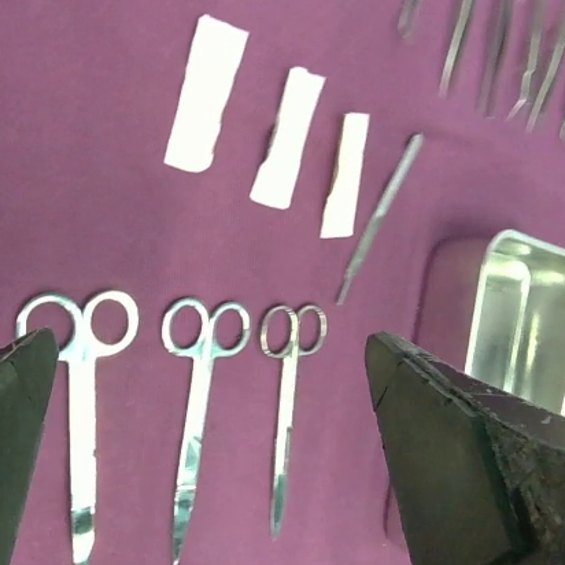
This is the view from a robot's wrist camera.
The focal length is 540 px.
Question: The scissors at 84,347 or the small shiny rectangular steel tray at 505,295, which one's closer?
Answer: The scissors

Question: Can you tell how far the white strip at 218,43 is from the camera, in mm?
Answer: 254 mm

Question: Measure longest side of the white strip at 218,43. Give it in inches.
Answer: 2.9 in

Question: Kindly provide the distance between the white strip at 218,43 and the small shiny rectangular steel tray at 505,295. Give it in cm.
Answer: 32.3 cm

